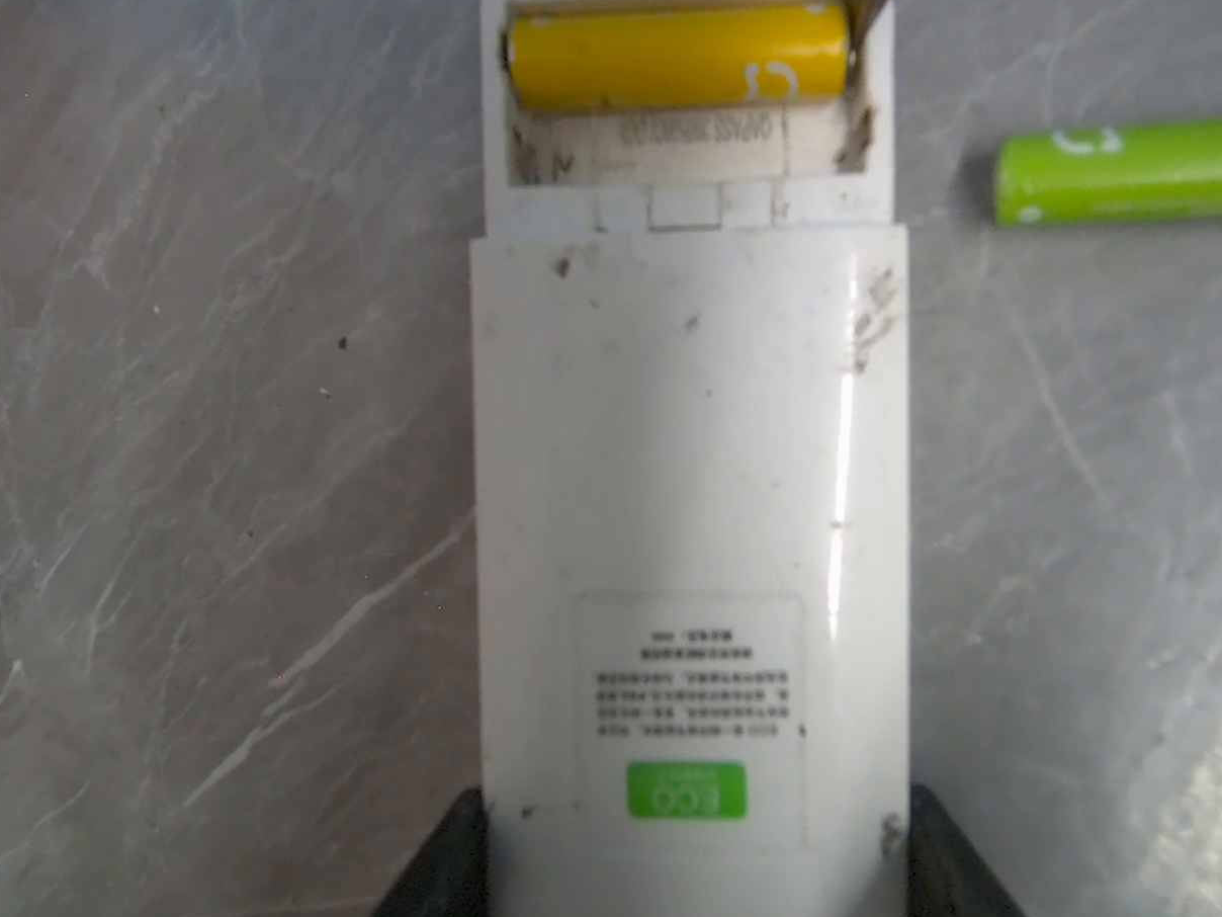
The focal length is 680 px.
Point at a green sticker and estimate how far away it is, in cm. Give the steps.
Position in the image: (687, 788)
Edge pixels: (627, 790), (747, 790)
Span in pixels = 747 − 627 = 120 px
Actual span ≈ 1.5 cm
Depth = focal length × actual span ÷ span in pixels = 680 × 1.5 ÷ 120 = 8.5 cm
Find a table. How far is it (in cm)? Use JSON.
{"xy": [171, 371], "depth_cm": 15.0}
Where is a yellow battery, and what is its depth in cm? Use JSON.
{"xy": [679, 60], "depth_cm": 8.4}
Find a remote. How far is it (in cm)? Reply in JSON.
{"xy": [692, 495], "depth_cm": 8.3}
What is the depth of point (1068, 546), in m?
0.089
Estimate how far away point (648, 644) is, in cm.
8.4
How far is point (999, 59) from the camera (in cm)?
9.0
